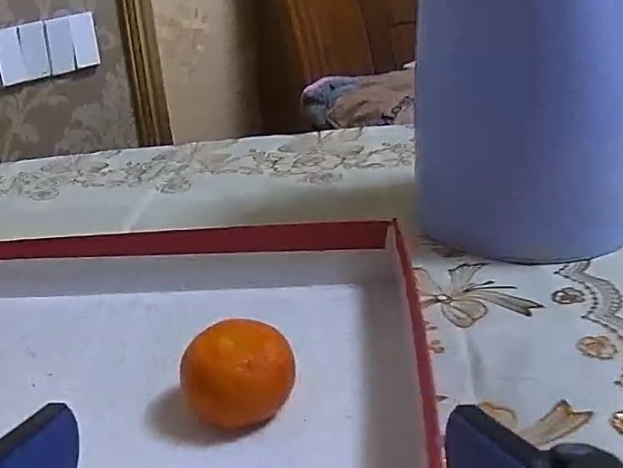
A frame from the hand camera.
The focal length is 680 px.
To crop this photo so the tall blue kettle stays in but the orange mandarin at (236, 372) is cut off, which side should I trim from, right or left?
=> left
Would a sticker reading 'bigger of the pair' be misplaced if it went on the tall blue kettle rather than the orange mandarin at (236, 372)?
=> no
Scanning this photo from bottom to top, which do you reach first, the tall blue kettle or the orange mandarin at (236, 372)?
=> the orange mandarin
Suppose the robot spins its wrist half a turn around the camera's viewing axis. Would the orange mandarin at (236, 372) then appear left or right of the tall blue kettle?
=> right
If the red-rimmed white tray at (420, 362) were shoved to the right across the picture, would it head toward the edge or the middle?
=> the edge
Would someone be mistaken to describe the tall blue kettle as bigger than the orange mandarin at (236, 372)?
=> no
